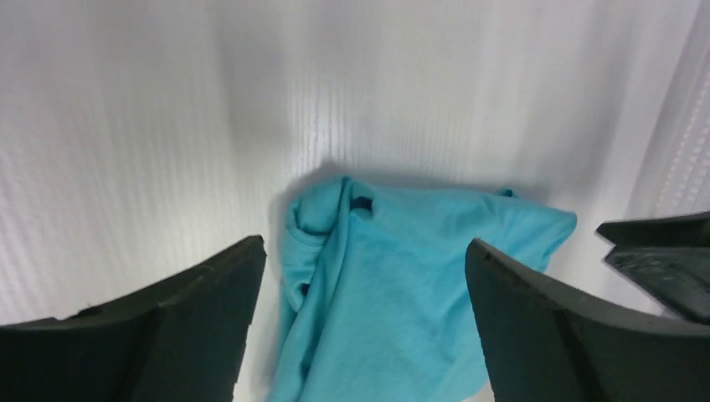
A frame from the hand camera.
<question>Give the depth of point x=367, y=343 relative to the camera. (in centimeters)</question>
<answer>25.0</answer>
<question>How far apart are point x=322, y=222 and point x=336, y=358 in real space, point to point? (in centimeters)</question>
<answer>9.4</answer>
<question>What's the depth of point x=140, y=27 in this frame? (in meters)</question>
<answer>0.154</answer>
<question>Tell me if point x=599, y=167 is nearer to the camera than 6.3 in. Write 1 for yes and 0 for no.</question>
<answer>0</answer>
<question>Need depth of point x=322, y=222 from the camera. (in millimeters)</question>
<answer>215</answer>
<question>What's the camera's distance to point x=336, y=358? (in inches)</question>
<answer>9.4</answer>
